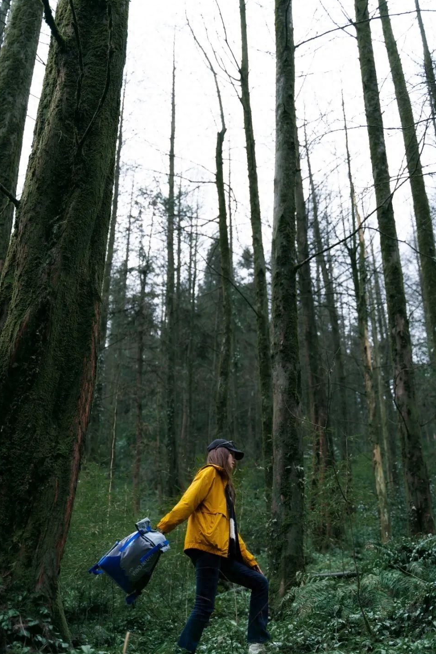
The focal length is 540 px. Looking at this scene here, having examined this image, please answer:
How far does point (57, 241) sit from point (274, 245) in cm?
416

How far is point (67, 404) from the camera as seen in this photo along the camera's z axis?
376cm

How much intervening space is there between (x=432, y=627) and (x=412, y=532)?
185 inches

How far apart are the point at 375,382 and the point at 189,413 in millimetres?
8094

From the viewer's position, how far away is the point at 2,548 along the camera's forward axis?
3.25 m

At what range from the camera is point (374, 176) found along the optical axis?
10832 millimetres

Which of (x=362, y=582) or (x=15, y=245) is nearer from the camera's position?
(x=15, y=245)

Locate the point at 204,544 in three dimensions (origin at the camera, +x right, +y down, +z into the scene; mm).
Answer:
(-117, 1908, 4698)

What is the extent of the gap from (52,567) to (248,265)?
72.9ft

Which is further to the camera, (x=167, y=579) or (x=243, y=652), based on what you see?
(x=167, y=579)

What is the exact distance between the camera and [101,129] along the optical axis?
4.30 metres

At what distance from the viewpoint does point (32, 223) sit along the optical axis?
396cm

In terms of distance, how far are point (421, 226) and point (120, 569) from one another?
10514 millimetres

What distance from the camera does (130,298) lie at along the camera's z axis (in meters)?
21.5

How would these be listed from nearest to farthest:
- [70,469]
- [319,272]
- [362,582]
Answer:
[70,469]
[362,582]
[319,272]

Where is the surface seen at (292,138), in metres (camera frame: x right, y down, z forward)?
(1.08, -2.73, 7.97)

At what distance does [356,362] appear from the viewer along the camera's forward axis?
1578 cm

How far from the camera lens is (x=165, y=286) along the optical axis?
22.7 metres

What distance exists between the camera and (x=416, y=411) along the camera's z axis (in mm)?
9402

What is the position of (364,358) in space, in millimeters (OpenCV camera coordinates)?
(4274, 938, 15911)

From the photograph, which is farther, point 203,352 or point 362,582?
point 203,352

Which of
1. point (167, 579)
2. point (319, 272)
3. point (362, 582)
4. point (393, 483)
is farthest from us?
point (319, 272)

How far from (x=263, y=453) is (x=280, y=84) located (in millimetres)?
6896
